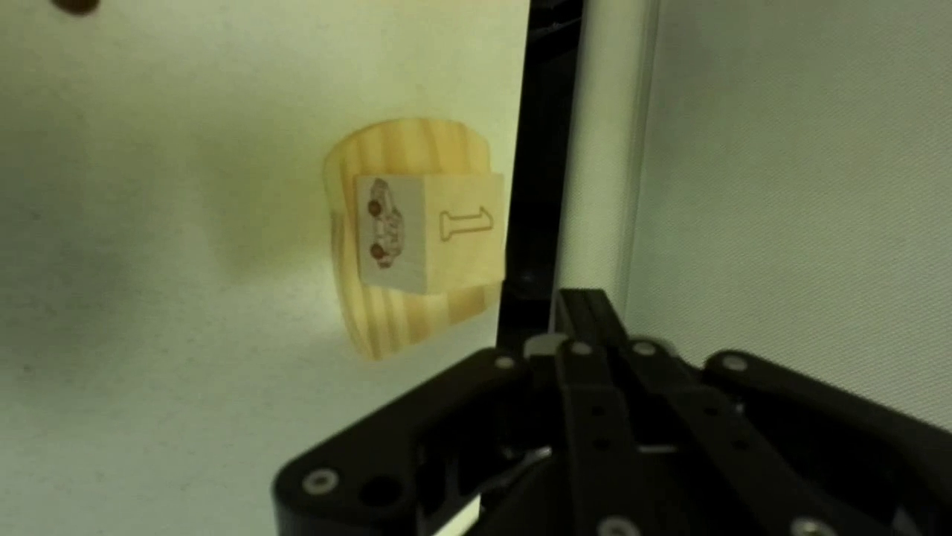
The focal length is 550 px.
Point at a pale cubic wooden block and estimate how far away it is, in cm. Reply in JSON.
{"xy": [430, 235], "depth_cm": 13.9}
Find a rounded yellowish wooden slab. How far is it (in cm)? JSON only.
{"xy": [410, 147], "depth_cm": 16.9}
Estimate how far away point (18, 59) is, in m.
0.106
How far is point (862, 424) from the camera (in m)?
0.099
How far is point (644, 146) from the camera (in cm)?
26.5
